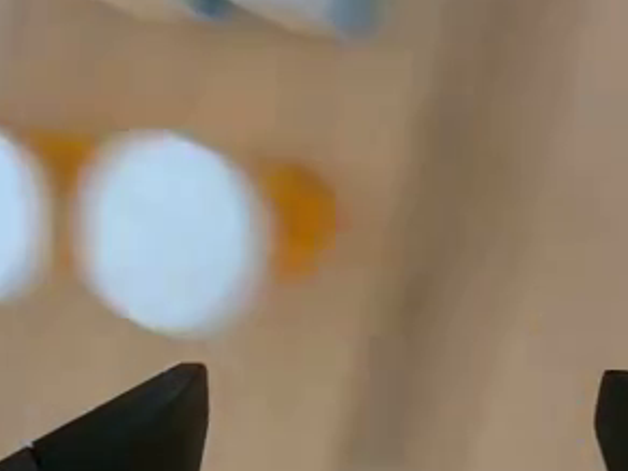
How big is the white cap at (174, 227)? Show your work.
Physical span ≈ 4.5 cm
Endpoints: (174, 134), (174, 334)
Span in the image = 334 - 134 = 200 px
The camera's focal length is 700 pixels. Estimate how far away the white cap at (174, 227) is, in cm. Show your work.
Depth = focal length · physical span / span in the image = 700 · 4.5 / 200 = 15.8 cm
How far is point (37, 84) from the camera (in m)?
0.233
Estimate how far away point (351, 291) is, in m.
0.215
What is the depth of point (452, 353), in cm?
35.8
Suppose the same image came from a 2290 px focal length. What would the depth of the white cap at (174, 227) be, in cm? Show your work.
Depth = focal length · physical span / span in the image = 2290 · 4.5 / 200 = 51.5 cm
